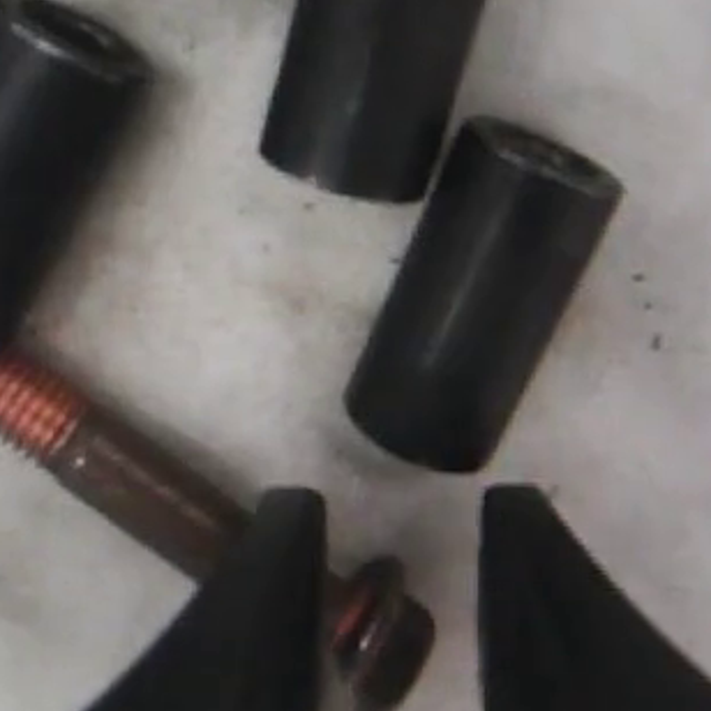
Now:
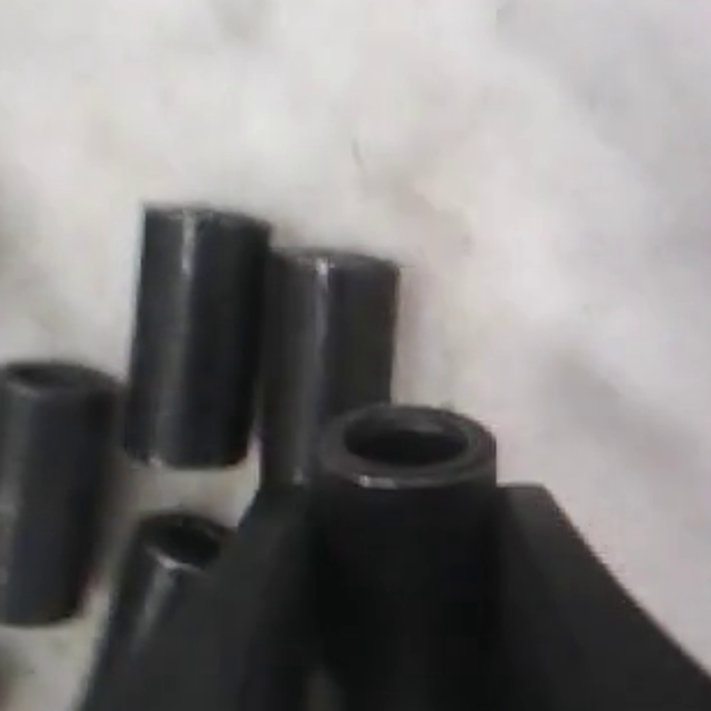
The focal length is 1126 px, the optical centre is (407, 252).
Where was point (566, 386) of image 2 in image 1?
out of view
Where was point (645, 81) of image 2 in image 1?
out of view
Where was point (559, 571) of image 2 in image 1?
on the gripper
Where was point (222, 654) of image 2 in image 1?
on the gripper
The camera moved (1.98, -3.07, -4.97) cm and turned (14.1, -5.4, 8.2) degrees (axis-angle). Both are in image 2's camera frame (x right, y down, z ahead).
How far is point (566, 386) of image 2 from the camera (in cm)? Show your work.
Match in image 1: out of view, so can't triangulate
Depth ≈ 16.8 cm
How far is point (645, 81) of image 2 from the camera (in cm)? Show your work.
Match in image 1: out of view, so can't triangulate
Depth ≈ 16.1 cm
